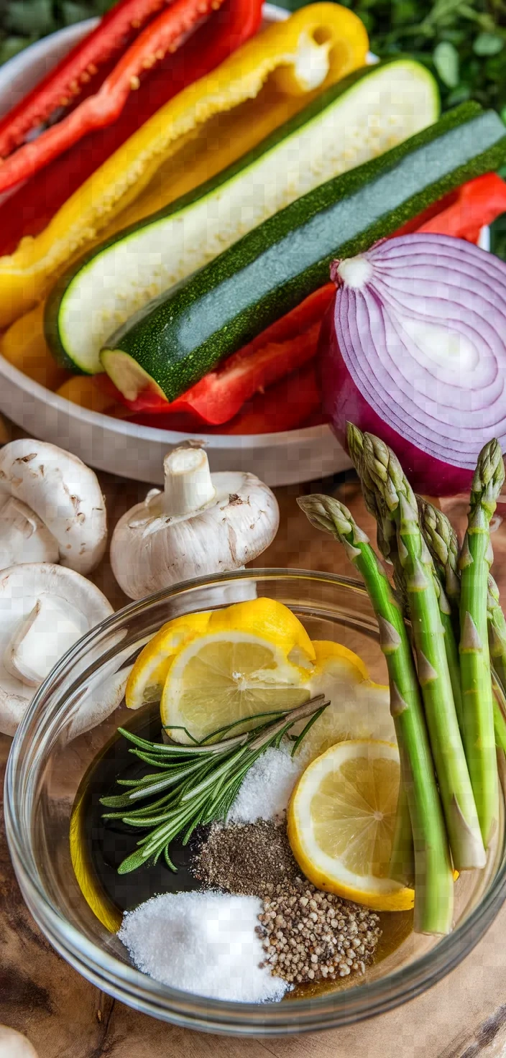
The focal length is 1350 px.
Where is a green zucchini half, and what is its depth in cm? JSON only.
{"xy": [237, 204], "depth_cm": 55.7}
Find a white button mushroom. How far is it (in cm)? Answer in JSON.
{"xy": [192, 525], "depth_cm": 49.2}
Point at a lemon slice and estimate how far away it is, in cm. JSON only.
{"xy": [349, 822], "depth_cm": 42.9}
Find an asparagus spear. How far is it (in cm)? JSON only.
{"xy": [430, 656], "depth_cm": 42.6}
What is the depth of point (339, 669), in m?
0.46
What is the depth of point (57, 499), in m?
0.50
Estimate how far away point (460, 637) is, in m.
0.43
